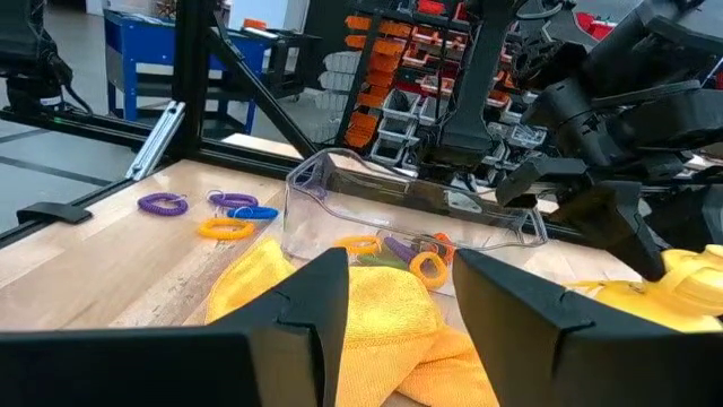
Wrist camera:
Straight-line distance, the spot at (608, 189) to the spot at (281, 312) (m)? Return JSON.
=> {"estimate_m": 0.282}
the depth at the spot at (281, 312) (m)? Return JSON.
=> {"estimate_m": 0.063}
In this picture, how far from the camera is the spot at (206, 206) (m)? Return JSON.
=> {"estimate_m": 0.484}
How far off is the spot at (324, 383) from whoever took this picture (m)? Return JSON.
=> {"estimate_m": 0.073}
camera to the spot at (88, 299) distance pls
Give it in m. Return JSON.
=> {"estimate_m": 0.310}
